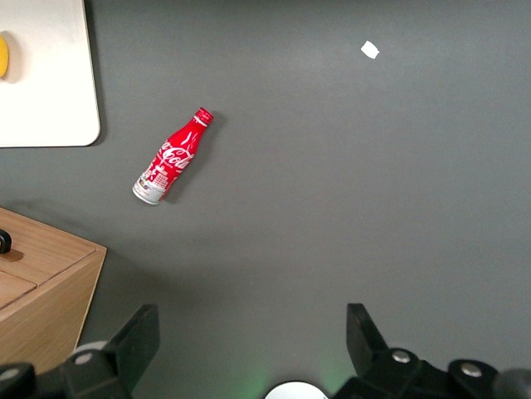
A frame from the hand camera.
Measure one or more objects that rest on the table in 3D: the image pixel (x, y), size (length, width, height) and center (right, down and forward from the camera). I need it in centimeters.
- red coca-cola bottle: [173, 156]; [18.0, 5.1, 5.6]; [-15.1, -7.5, 55.0] cm

